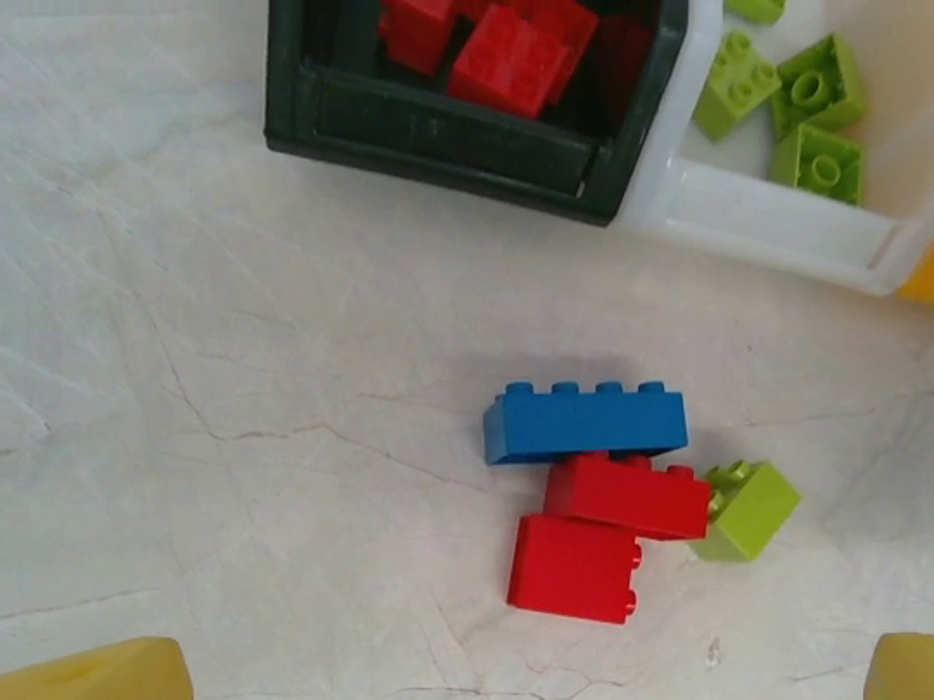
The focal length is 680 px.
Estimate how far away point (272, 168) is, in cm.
24.3
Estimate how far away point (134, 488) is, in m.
0.211
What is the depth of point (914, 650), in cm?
8.4
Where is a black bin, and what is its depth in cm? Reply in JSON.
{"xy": [445, 139], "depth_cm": 22.0}
